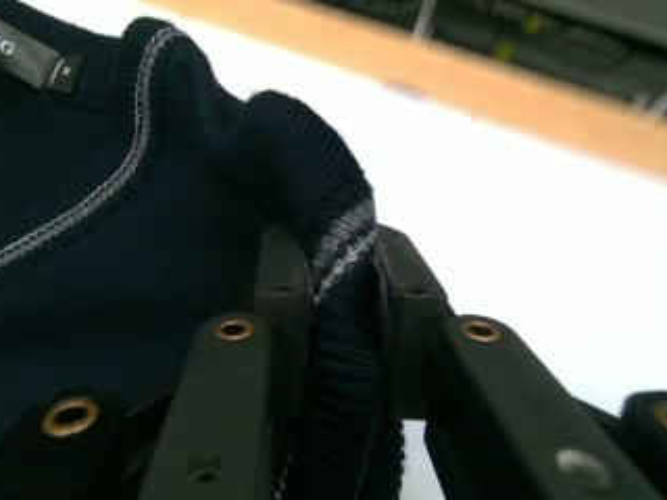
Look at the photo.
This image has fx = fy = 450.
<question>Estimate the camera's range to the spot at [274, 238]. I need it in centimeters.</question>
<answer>10.4 centimeters</answer>
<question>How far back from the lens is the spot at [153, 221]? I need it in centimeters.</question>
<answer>16.5 centimeters</answer>
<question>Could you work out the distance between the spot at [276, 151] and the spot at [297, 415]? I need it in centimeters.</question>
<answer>6.5 centimeters</answer>
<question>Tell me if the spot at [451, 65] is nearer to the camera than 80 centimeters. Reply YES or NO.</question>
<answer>YES</answer>
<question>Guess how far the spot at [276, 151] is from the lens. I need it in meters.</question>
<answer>0.116 meters</answer>
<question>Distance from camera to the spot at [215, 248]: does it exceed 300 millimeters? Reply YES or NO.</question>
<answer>NO</answer>
